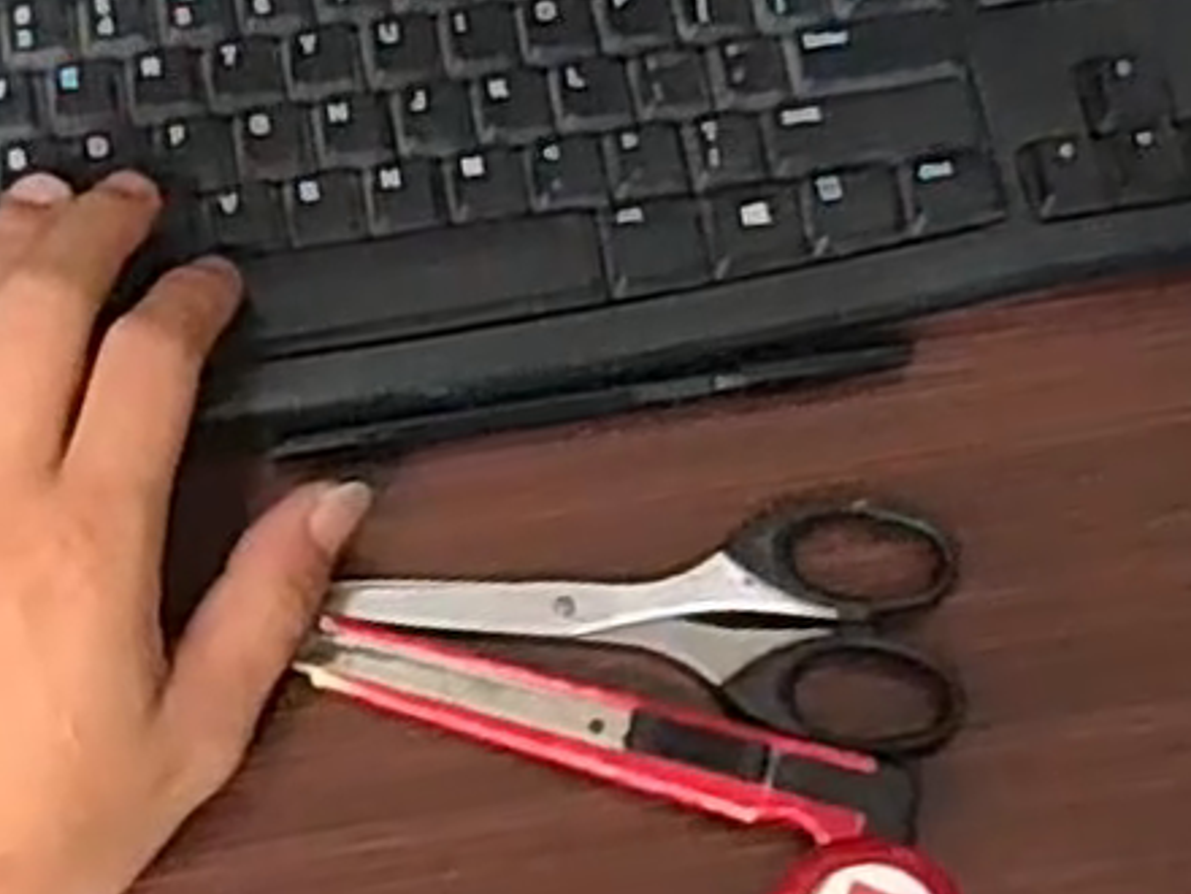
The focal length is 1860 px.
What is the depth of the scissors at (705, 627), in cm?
40.6
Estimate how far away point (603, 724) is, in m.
0.386
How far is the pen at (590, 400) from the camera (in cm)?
42.5
